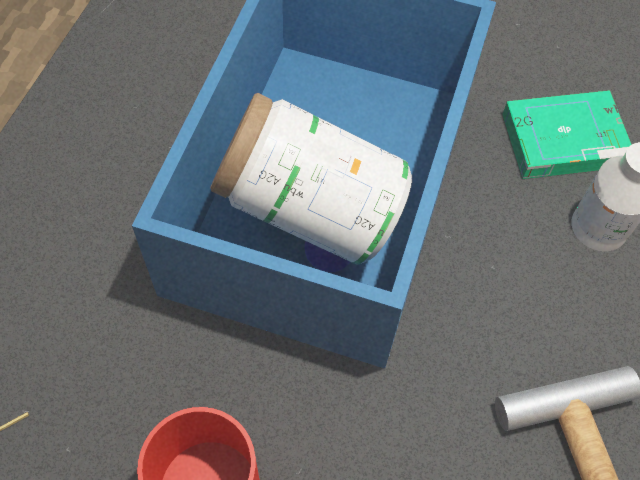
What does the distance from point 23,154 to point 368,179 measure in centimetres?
35.3

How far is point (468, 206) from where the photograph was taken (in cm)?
73.4

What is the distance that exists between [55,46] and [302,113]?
1165 millimetres

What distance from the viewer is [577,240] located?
28.37 inches

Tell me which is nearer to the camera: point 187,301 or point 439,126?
point 187,301

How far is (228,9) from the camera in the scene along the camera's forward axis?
2.757 feet

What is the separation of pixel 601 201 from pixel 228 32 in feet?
1.32

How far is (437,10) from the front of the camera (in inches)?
27.83

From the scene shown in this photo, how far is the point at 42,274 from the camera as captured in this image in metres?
0.69

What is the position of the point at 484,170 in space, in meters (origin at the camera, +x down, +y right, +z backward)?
(-0.064, 0.152, -0.753)

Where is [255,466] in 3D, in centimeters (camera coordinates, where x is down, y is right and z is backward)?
(15.0, -4.3, -53.7)

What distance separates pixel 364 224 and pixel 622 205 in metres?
0.22

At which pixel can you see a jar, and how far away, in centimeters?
(313, 180), 57.0 centimeters

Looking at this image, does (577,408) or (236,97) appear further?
(236,97)

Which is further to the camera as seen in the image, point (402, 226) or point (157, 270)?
point (402, 226)

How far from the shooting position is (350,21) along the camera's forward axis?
0.75 meters

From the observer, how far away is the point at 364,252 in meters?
0.59

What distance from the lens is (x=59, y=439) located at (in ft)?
2.05
